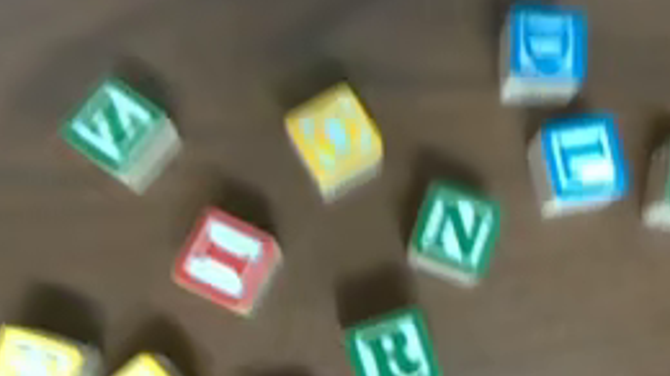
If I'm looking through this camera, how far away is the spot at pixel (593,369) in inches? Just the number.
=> 13.3
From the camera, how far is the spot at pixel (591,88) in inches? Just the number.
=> 14.2
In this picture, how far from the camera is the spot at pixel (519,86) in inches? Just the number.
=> 13.4
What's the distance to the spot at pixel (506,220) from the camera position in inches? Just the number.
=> 13.8
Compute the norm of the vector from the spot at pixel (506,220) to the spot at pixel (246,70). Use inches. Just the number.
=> 5.1
